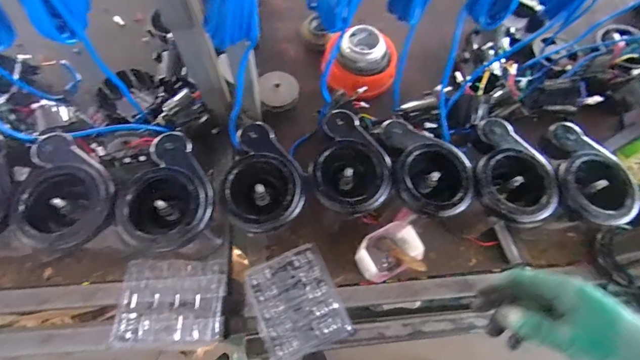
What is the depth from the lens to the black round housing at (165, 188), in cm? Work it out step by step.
Edges: (165, 132), (165, 251)
Real size across the view ≈ 16.9 cm
Size in the image = 251 - 132 = 119 px
Focal length ≈ 330 px
Depth = focal length × real size / size in the image = 330 × 16.9 / 119 = 46.9 cm
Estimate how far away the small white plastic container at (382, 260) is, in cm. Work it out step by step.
Edges: (358, 269), (418, 235)
Real size across the view ≈ 12.1 cm
Size in the image = √((418 - 358)² + (269 - 235)²) = 69 px
Depth = focal length × real size / size in the image = 330 × 12.1 / 69 = 57.9 cm
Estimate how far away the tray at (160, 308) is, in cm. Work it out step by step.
Edges: (117, 304), (222, 304)
Real size across the view ≈ 17.8 cm
Size in the image = 222 - 117 = 105 px
Depth = focal length × real size / size in the image = 330 × 17.8 / 105 = 55.9 cm
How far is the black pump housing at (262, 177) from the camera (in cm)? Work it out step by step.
Edges: (260, 121), (260, 233)
Real size across the view ≈ 16.8 cm
Size in the image = 233 - 121 = 112 px
Depth = focal length × real size / size in the image = 330 × 16.8 / 112 = 49.5 cm
